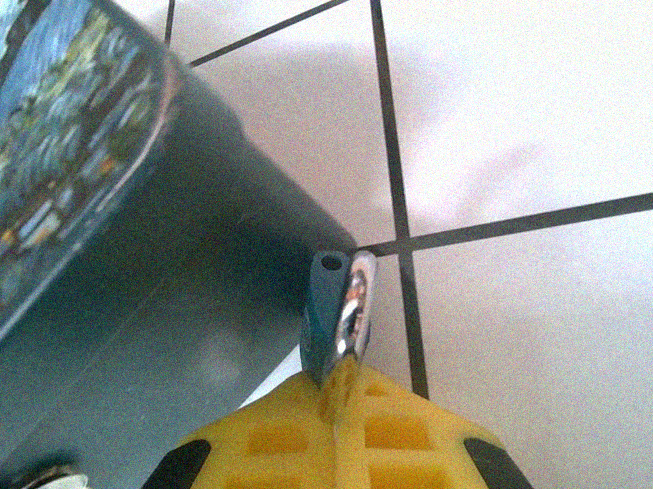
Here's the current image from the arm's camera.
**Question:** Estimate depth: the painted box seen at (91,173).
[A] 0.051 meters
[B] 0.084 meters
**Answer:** [A]

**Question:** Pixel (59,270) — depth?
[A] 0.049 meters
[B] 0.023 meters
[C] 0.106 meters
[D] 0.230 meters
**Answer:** [A]

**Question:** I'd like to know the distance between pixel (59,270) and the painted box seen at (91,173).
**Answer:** 0.013 meters.

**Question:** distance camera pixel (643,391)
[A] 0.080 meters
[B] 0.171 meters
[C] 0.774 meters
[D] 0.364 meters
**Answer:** [A]

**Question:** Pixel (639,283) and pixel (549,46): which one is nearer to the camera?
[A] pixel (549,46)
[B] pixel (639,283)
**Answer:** [B]

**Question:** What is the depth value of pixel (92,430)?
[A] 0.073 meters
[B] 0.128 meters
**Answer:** [A]

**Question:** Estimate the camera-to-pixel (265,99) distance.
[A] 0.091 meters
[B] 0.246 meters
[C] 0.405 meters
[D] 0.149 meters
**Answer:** [D]

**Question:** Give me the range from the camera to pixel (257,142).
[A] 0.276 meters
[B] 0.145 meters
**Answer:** [B]

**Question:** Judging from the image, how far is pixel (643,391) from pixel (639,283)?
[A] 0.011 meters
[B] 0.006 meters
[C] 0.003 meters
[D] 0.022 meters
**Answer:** [D]

